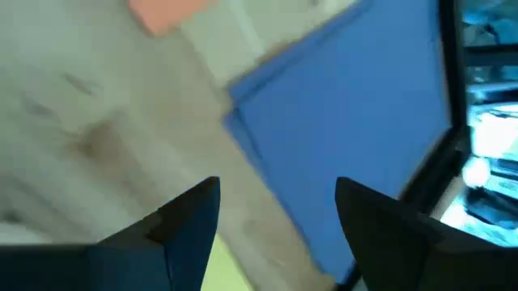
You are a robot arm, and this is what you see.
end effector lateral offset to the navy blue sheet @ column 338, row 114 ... 6.6 cm right
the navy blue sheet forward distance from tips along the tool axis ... 15.2 cm
